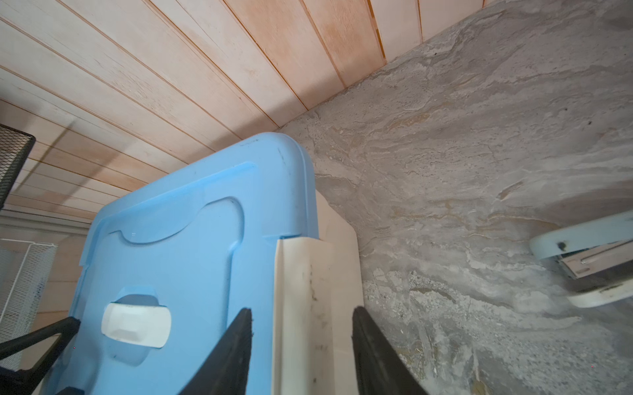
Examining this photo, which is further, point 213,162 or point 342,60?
point 342,60

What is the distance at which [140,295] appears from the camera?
0.608ft

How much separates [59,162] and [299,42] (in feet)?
1.730

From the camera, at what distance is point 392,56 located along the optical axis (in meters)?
0.319

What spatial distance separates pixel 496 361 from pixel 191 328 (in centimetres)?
24.4

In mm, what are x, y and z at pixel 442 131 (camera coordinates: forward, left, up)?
(258, -167, 68)

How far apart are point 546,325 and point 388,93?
27.7 centimetres

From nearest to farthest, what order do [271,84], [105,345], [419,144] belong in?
[105,345] < [419,144] < [271,84]

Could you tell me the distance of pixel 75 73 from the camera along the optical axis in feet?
0.991

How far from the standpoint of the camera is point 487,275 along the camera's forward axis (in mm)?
202

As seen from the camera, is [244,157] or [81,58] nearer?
[244,157]

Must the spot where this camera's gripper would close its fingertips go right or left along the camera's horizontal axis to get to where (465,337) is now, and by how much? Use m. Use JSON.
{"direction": "right", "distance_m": 0.149}

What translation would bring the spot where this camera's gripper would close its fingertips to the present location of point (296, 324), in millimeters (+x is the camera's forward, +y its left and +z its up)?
(7, 1, -6)

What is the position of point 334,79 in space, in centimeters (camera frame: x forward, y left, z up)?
(34.3, -5.2, 16.7)

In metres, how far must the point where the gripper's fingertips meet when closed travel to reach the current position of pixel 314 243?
0.034

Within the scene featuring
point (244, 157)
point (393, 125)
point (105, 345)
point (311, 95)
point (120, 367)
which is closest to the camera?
point (244, 157)

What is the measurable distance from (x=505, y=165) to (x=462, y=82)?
0.353 feet

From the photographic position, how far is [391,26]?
0.936ft

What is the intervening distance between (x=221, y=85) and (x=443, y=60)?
0.310 meters

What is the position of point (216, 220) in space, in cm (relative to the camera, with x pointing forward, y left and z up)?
(15.6, 6.0, -1.7)

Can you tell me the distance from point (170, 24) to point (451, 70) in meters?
0.345

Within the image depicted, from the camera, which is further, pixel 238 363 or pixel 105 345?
pixel 105 345

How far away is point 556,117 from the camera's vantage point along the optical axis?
0.209 m

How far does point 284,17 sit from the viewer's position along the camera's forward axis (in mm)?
268

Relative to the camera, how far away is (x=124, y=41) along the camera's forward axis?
27.4 centimetres

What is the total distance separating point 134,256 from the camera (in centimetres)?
21.1

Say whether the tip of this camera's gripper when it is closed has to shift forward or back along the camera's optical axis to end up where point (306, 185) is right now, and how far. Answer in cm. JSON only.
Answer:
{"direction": "forward", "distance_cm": 3.4}
